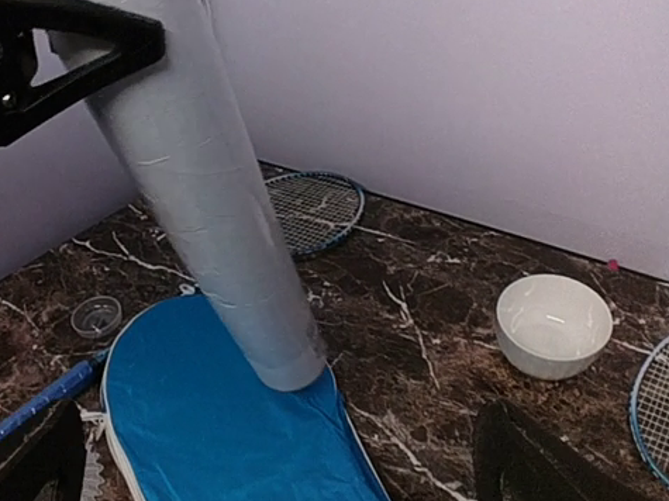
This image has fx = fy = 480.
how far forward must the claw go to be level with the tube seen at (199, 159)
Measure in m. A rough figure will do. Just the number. 0.14
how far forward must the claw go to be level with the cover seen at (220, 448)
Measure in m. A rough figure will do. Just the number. 0.18
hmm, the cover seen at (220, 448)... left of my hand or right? left
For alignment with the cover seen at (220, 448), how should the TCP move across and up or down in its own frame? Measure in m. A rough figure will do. 0.05 left, 0.27 down
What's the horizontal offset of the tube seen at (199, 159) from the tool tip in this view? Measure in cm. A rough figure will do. 4 left
